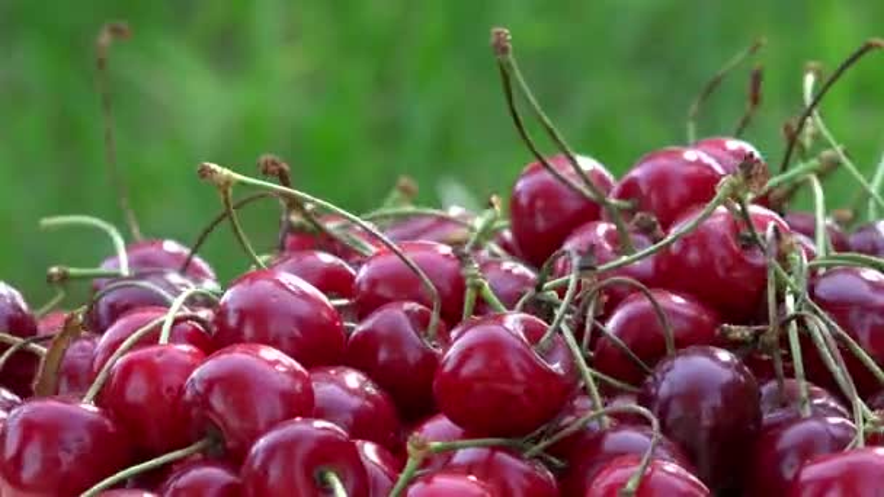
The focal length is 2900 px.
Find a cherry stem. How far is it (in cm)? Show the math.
Pixel: (352, 218)
Edge pixels: (204, 163), (439, 297)
Size in pixels = sqrt((439 - 204)^2 + (297 - 163)^2) = 271 px
Physical size ≈ 4.5 cm
Depth = focal length * physical size / size in pixels = 2900 * 4.5 / 271 = 48.2 cm
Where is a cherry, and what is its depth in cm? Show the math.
Pixel: (503, 375)
Edge pixels: (434, 388), (573, 362)
Size in pixels = sqrt((573 - 434)^2 + (388 - 362)^2) = 141 px
Physical size ≈ 2.2 cm
Depth = focal length * physical size / size in pixels = 2900 * 2.2 / 141 = 45.2 cm
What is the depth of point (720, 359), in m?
0.46
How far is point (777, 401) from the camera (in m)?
0.47
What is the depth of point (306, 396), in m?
0.46
